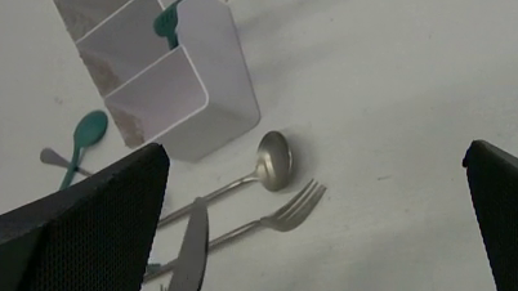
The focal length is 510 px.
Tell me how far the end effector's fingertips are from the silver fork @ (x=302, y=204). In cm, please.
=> 27.1
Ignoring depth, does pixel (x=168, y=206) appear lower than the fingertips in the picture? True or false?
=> true
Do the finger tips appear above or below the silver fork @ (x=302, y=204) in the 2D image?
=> above
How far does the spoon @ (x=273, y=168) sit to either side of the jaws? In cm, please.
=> 3.8 to the left
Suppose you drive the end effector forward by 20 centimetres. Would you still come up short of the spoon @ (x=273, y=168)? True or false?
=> false
